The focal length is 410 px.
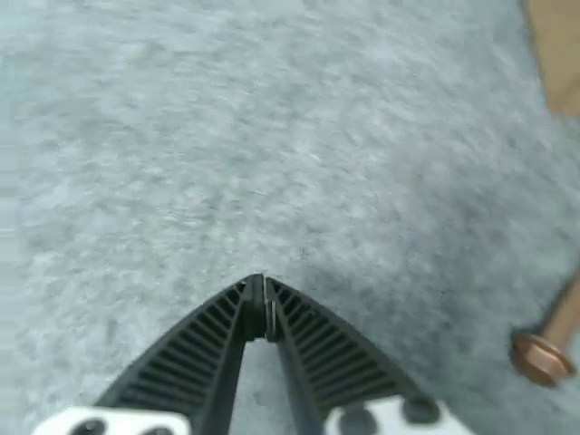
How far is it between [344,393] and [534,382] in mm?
107

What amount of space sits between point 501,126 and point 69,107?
0.650ft

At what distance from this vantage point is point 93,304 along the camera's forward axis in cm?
16.0

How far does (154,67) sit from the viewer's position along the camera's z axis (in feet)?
0.65

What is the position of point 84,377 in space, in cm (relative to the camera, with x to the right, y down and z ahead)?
(-7.5, 5.9, 15.1)

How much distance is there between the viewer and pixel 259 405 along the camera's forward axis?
0.15 m

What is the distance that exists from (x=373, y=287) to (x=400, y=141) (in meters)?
0.07

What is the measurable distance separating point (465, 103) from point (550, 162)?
0.04 meters

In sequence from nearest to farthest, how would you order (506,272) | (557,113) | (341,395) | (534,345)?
1. (341,395)
2. (534,345)
3. (506,272)
4. (557,113)

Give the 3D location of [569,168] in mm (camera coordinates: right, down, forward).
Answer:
(122, -22, 179)

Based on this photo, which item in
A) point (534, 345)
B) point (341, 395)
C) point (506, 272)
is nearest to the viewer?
point (341, 395)

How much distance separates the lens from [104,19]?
207mm

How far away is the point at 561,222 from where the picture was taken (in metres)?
0.17

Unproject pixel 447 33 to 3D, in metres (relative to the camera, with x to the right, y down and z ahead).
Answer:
(0.079, -0.092, 0.204)

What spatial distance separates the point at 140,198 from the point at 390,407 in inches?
5.34

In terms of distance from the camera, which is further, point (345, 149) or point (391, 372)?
point (345, 149)

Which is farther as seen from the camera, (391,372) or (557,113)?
(557,113)

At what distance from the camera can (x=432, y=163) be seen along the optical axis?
180 millimetres

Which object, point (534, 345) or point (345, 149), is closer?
point (534, 345)

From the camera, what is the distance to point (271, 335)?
119 mm

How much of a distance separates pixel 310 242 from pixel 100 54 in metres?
0.14

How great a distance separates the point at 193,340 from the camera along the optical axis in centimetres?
10.0

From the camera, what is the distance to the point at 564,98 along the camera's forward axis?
189mm
